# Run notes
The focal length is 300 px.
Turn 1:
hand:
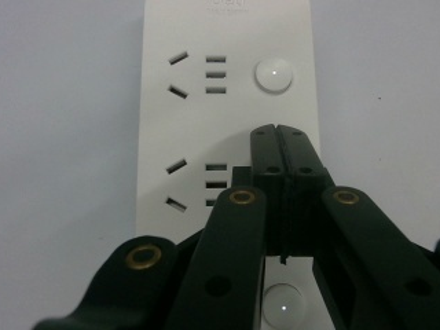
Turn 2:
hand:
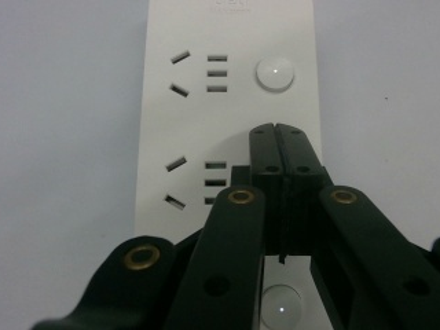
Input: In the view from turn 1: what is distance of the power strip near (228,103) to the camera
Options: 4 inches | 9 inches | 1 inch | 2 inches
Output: 4 inches
